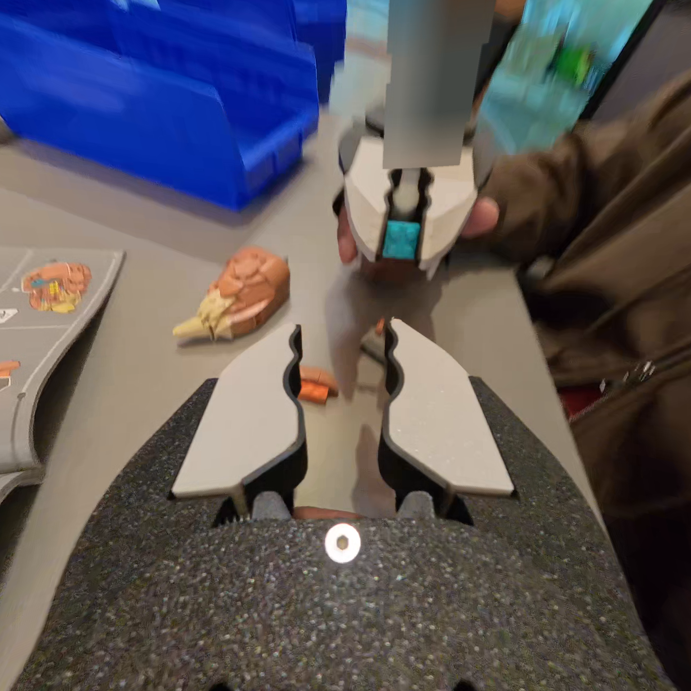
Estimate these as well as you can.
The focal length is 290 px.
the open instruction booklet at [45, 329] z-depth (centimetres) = 17.7
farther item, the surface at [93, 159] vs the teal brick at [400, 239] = surface at [93, 159]
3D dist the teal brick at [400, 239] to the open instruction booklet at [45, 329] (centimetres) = 21.7
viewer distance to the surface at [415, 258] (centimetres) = 13.7
